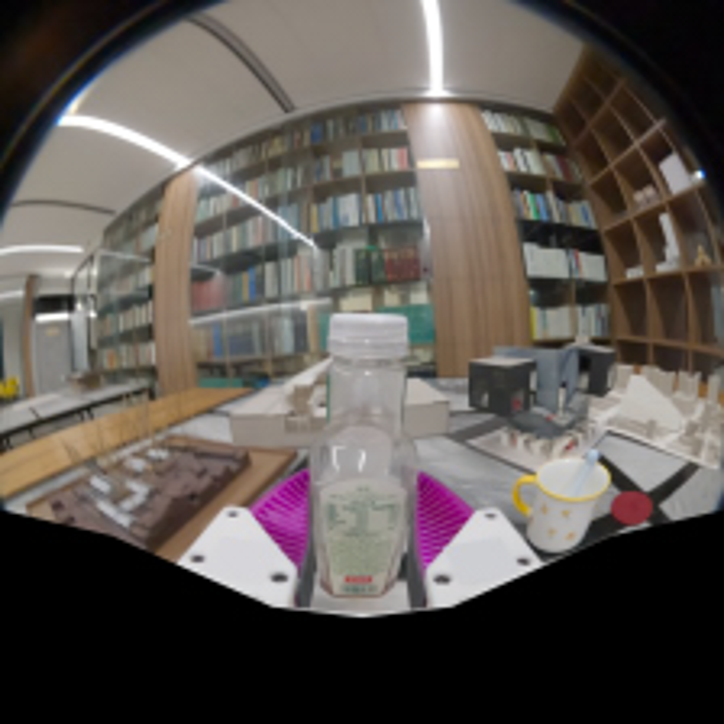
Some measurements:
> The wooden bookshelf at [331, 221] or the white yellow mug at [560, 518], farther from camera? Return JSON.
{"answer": "wooden bookshelf"}
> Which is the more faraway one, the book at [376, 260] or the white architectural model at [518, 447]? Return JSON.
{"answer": "book"}
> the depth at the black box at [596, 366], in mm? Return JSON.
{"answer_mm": 417}
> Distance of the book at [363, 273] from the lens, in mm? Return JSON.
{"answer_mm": 2080}
